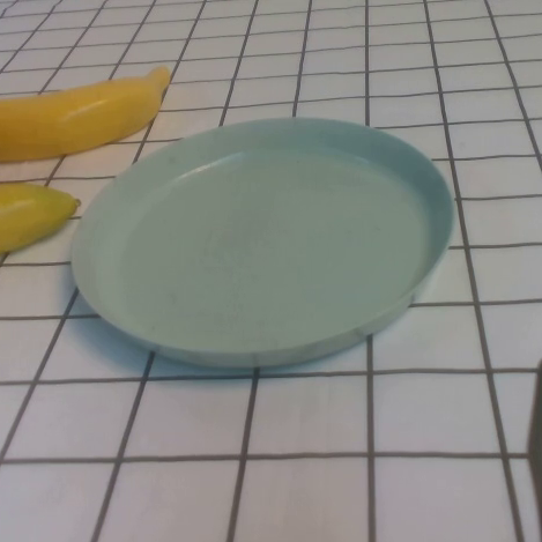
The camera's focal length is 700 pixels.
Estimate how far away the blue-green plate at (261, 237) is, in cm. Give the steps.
Physical span ≈ 18.7 cm
Edges: (72, 255), (452, 231)
Apparent span = √((452 − 72)² + (255 − 231)²) = 381 px
Depth = focal length × physical span / apparent span = 700 × 18.7 / 381 = 34.4 cm
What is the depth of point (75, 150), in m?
0.46
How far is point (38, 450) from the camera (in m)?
0.28
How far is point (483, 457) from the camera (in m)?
0.26
